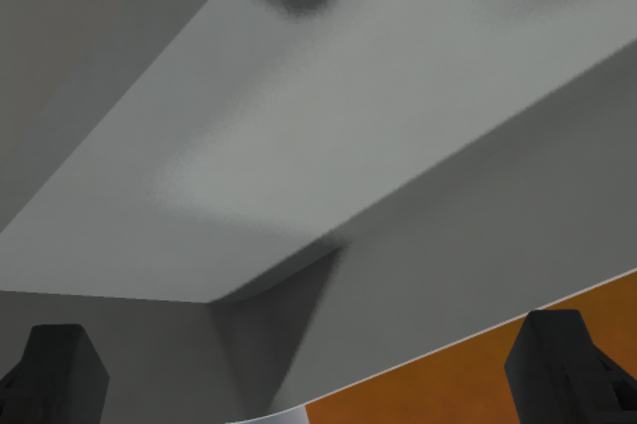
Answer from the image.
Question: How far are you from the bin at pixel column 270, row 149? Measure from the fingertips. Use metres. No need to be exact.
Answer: about 0.08 metres

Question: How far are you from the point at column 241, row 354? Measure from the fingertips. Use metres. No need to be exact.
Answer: about 0.17 metres

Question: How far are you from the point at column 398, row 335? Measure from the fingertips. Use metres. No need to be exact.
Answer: about 0.12 metres

